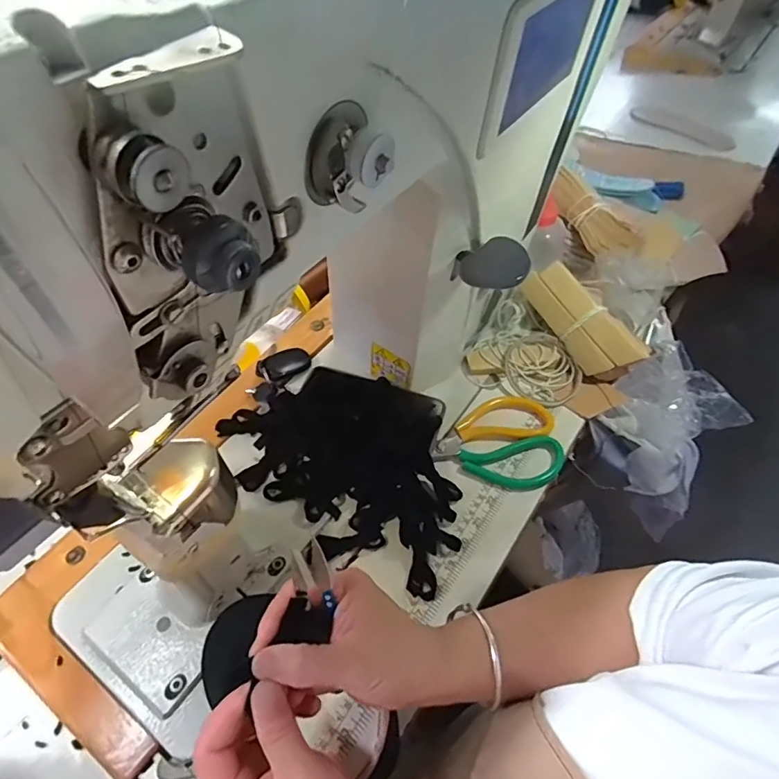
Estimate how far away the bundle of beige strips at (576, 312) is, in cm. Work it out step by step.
Opposite edges: (531, 273), (625, 367)
True size ~ 14.7 cm
Apparent size = sqrt((625 - 531)**2 + (367 - 273)**2) = 133 px
Focal length ~ 490 px
Distance from the camera = focal length * true size / apparent size = 490 * 14.7 / 133 = 54.2 cm
